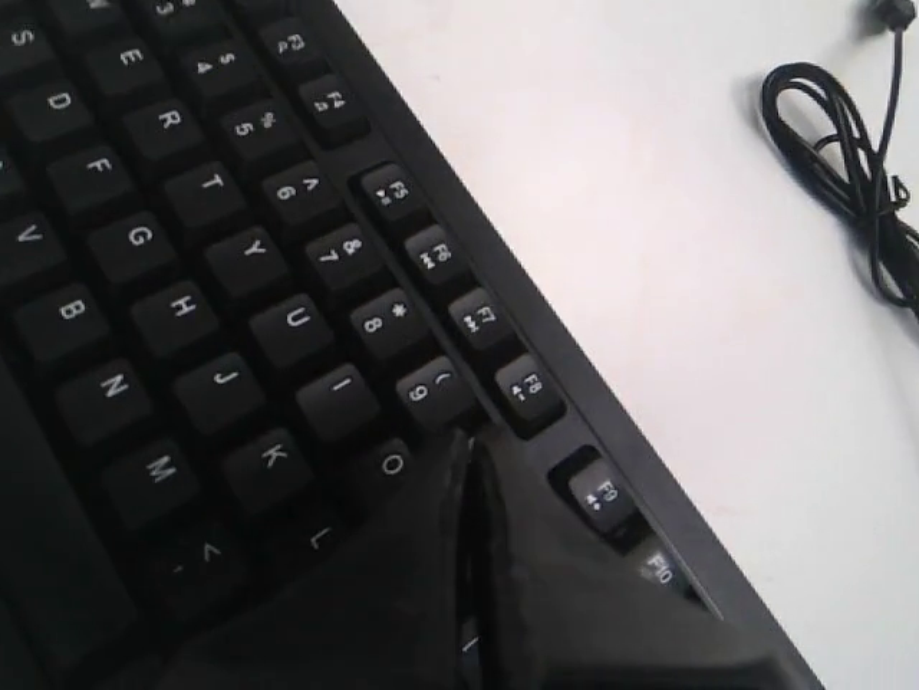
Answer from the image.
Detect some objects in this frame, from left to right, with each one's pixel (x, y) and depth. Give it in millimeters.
black keyboard: [241, 285], 155 mm
coiled black cable: [843, 170], 244 mm

